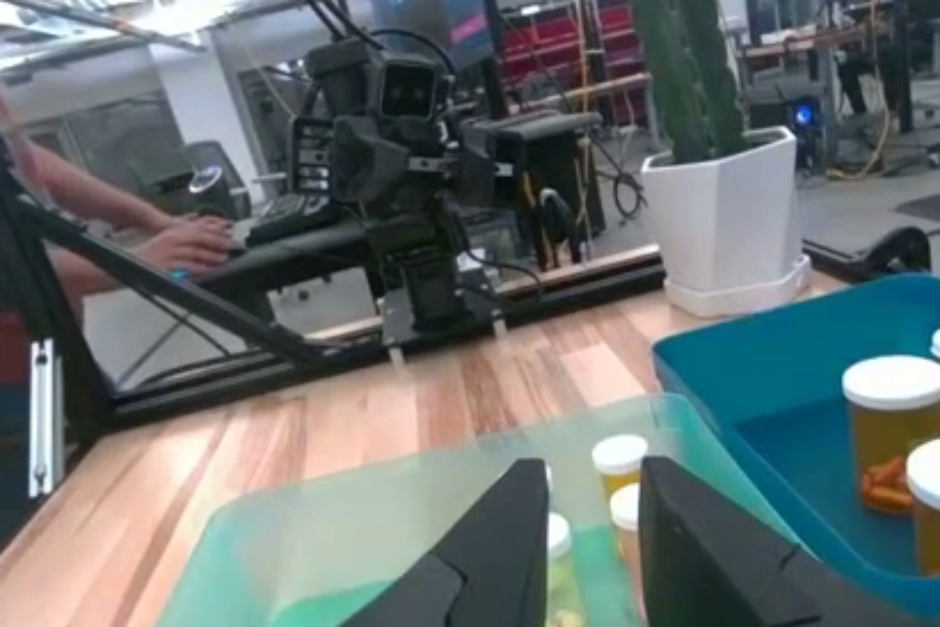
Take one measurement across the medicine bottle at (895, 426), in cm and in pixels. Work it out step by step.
Actual size: about 7.7 cm
Edge pixels: (895, 355), (895, 513)
Size in the image = 513 - 355 = 158 px
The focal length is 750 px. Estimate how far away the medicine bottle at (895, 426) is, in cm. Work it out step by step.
Distance from the camera = focal length * actual size / size in the image = 750 * 7.7 / 158 = 36.6 cm
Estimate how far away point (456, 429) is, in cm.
60.1
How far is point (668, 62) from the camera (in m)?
0.664
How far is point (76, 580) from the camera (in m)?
0.522
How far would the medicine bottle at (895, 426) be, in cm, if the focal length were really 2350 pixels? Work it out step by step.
Distance from the camera = focal length * actual size / size in the image = 2350 * 7.7 / 158 = 114.5 cm
